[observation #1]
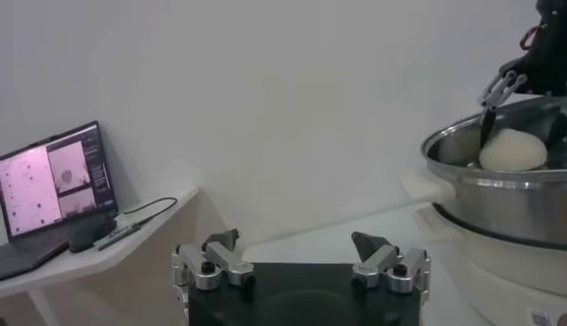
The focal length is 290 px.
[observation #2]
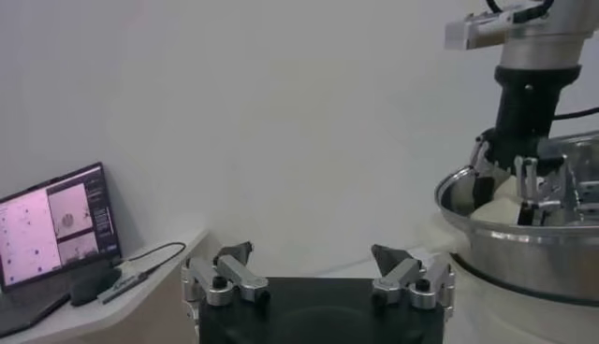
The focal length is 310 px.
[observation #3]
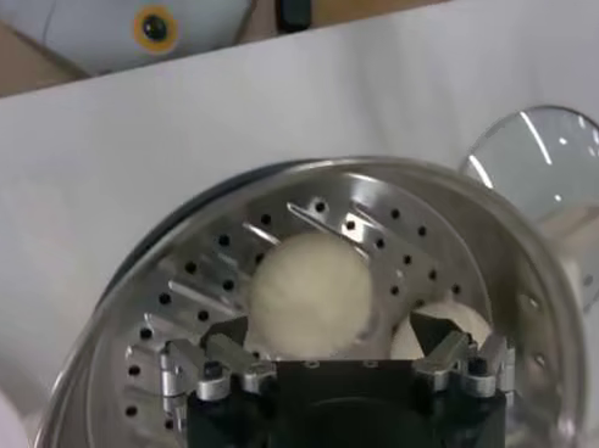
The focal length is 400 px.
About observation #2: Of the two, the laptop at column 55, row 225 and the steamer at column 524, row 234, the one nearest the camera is the steamer.
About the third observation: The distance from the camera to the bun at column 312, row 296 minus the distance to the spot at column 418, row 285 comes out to -6.5 cm.
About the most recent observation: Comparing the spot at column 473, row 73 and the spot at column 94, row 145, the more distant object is the spot at column 473, row 73.
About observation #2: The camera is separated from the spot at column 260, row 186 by 75.2 cm.
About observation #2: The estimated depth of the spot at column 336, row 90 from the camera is 69.2 cm.
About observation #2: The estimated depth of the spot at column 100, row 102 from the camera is 75.8 cm.
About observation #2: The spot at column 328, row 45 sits 67.7 cm from the camera.
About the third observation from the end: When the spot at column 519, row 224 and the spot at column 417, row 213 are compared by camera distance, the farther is the spot at column 417, row 213.
